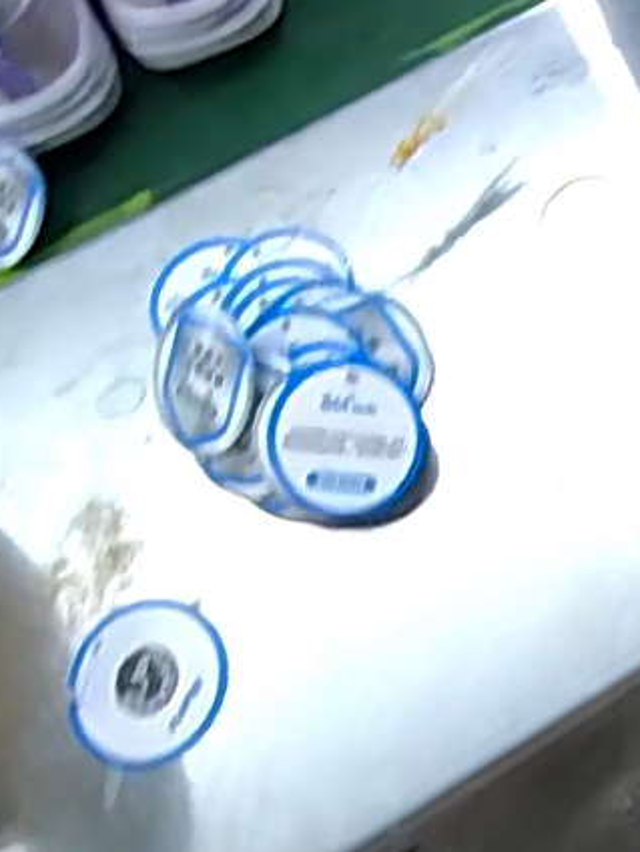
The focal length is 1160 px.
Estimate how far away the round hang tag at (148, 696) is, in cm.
35.5
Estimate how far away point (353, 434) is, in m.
0.366
